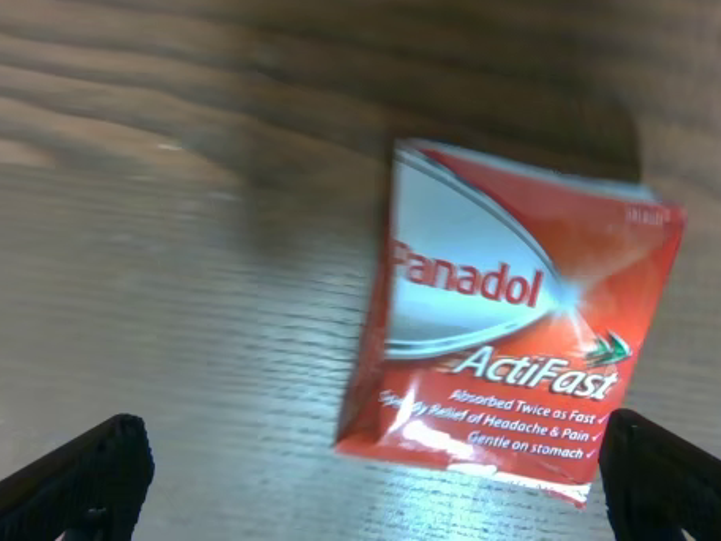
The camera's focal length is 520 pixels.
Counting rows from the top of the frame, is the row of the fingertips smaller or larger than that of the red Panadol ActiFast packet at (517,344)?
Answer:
Larger
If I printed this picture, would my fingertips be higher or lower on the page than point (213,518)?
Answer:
Higher
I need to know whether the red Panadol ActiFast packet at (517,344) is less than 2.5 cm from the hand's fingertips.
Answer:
No
